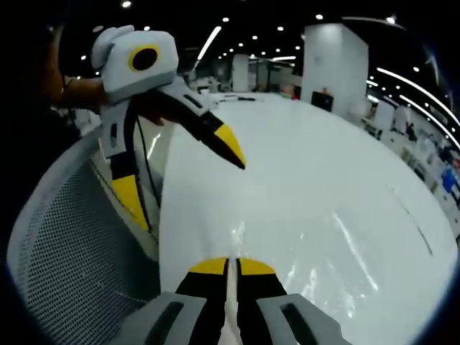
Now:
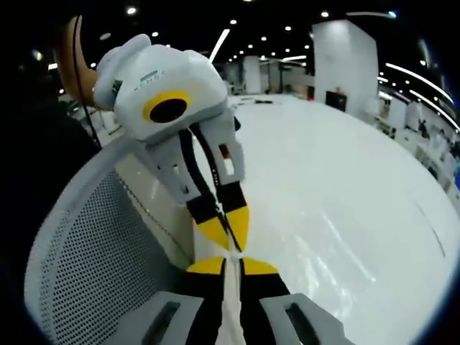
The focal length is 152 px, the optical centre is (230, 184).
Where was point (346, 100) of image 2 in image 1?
[332, 101]
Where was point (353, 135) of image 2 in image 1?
[335, 133]
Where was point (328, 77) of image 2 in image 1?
[315, 78]
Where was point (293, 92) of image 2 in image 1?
[280, 91]
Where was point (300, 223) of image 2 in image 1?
[268, 216]
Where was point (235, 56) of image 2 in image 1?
[225, 54]
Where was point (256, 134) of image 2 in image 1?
[234, 129]
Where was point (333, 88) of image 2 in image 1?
[320, 88]
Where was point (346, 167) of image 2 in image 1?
[323, 163]
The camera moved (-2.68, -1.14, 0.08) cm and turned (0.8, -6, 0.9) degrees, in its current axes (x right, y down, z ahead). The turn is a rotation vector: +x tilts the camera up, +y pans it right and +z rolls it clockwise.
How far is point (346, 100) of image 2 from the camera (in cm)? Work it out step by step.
Match in image 1: (332, 101)
Lens distortion: too large to triangulate
Estimated depth ≈ 168.3 cm
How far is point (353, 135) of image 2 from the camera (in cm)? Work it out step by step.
Match in image 1: (335, 133)
Lens distortion: too large to triangulate
Estimated depth ≈ 52.0 cm
